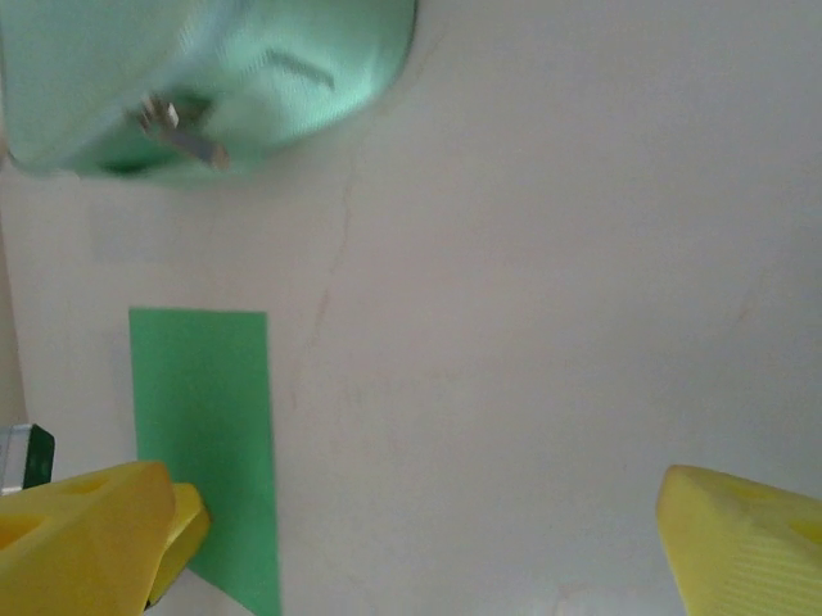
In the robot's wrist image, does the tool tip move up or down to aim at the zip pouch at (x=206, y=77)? up
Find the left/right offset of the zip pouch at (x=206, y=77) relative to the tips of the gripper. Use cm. 7.9 to the left
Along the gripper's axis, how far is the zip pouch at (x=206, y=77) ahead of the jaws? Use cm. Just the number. 13.8
